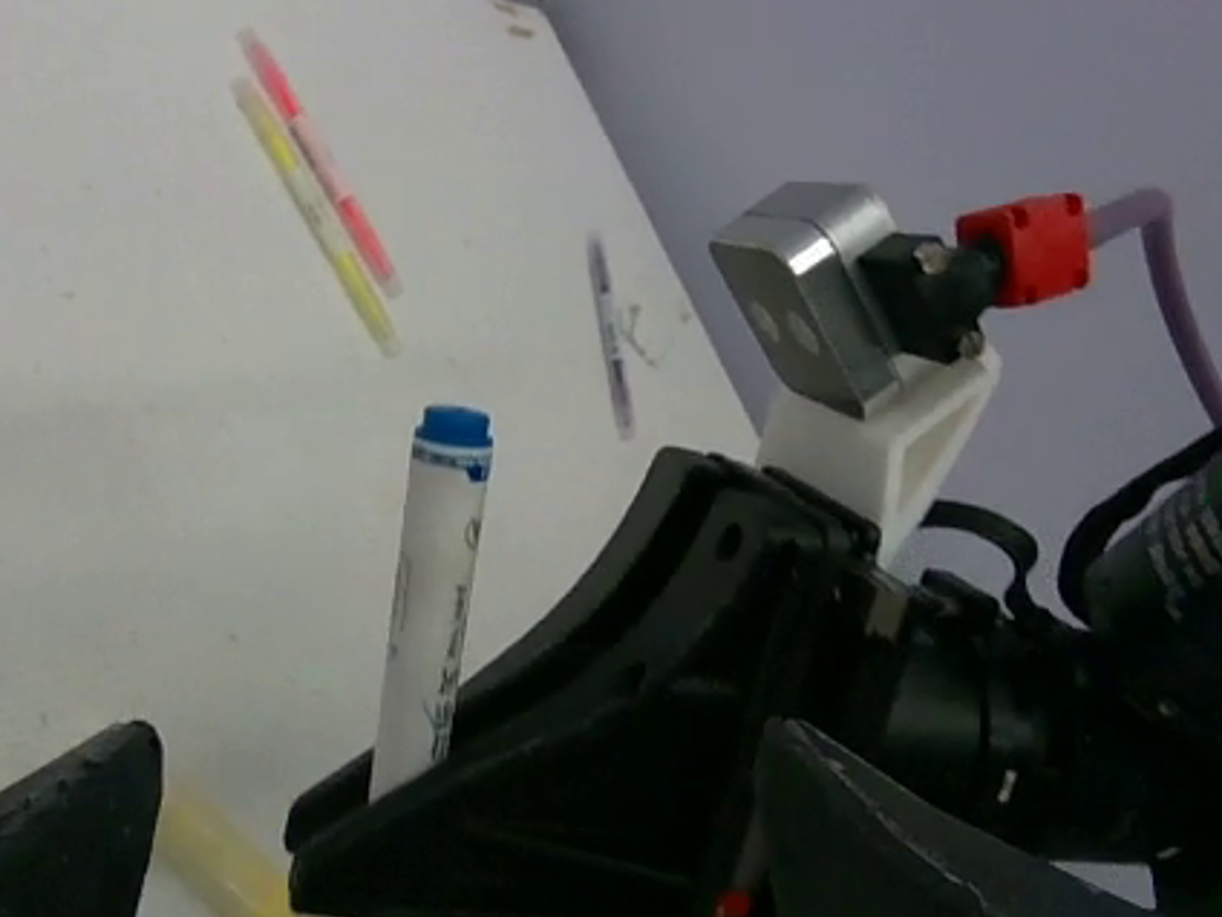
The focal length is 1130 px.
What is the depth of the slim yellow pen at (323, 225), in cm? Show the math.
Real size ≈ 15.3 cm
Opposite edges: (240, 79), (394, 349)
Apparent size = √((394 - 240)² + (349 - 79)²) = 311 px
Distance = focal length × real size / apparent size = 1130 × 15.3 / 311 = 55.6 cm
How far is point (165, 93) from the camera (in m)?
0.509
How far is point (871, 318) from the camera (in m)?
0.205
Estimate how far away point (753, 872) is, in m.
0.228
